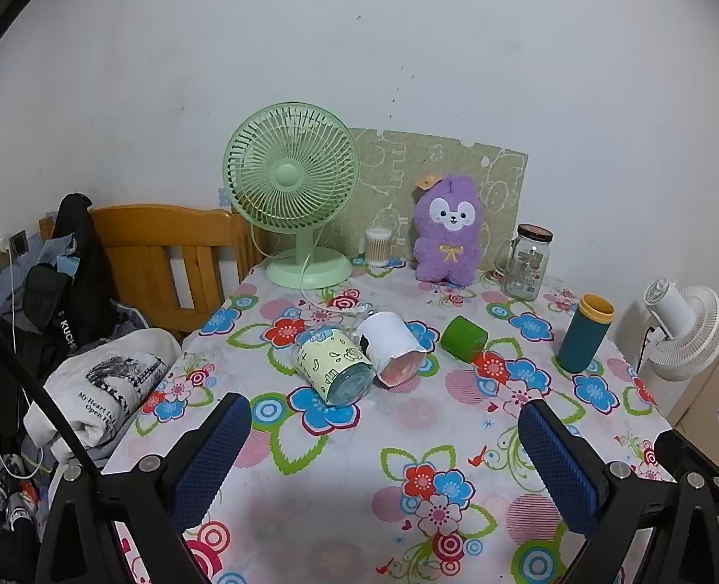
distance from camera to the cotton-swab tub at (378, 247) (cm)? Looks like 66.7 cm.
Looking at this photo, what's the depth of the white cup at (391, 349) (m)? Approximately 0.342 m.
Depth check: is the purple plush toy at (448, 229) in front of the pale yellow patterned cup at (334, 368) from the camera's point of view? No
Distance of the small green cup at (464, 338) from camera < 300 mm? No
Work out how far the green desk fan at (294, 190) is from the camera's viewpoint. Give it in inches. About 18.2 in.
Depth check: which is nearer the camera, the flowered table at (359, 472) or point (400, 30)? Closer: the flowered table at (359, 472)
